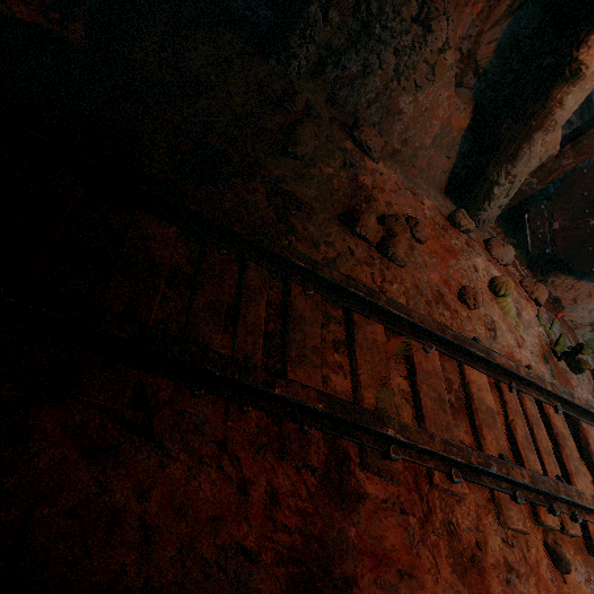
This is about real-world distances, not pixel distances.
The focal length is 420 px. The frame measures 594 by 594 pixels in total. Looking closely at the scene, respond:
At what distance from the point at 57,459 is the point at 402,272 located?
2182 mm

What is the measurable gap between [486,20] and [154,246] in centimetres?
283

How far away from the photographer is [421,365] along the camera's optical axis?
2302 mm

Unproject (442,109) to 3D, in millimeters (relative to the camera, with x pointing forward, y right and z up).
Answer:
(3369, 1061, 1386)

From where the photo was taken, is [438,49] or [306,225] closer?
[306,225]

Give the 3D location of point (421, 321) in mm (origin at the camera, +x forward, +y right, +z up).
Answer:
(2371, 663, -140)

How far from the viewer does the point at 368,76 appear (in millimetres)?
3232

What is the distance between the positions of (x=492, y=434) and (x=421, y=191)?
1855mm

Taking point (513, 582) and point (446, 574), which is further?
point (513, 582)

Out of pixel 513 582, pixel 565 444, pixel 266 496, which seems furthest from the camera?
pixel 565 444

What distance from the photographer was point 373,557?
1.51m

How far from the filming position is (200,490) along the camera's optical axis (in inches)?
49.3

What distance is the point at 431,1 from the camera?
2.99 m

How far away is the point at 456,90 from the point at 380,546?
10.2 feet

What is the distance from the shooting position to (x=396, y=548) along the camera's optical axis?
62.2 inches

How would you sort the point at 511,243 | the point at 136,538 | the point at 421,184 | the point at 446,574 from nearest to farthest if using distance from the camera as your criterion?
the point at 136,538 < the point at 446,574 < the point at 421,184 < the point at 511,243

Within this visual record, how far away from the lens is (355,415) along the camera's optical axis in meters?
1.68

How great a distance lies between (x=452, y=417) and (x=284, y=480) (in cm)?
120

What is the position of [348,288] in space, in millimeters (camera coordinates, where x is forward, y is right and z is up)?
(2141, 248, 36)

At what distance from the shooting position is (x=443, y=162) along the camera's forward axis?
3699 mm

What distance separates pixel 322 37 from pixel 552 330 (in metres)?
3.06

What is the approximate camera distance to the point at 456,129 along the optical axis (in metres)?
3.55

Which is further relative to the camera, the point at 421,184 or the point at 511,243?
the point at 511,243
